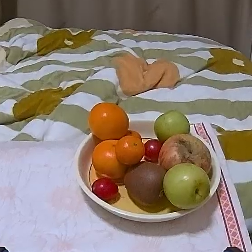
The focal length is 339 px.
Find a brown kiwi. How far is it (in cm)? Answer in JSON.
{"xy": [145, 182], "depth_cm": 41.6}
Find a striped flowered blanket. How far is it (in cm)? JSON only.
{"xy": [27, 83], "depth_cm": 104.9}
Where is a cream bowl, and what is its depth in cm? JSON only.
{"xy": [108, 205], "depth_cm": 40.1}
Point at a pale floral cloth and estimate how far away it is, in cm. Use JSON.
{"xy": [41, 218], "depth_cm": 43.0}
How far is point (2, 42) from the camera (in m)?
1.26
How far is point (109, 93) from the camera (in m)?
0.94
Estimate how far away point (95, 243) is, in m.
0.40
